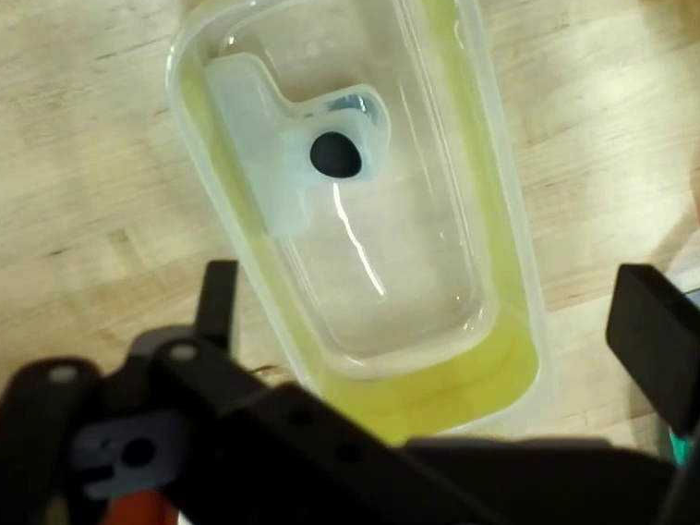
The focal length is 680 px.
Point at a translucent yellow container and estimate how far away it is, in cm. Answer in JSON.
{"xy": [334, 97], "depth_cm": 29.3}
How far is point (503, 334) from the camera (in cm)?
37.9
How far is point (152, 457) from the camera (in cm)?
11.5
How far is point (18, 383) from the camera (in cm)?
10.4
